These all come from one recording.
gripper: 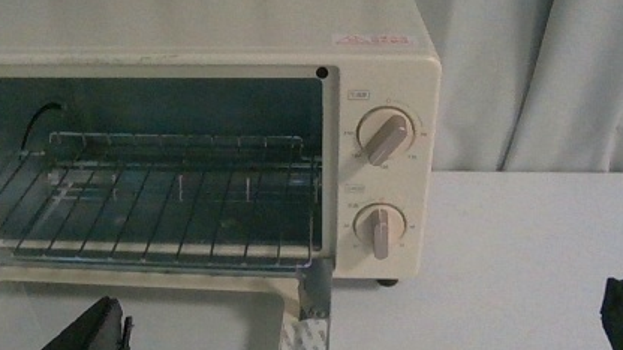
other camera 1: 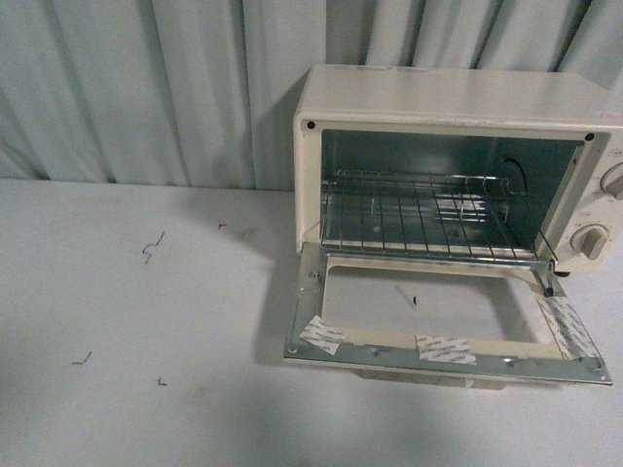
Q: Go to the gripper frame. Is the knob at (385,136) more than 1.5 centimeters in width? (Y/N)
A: Y.
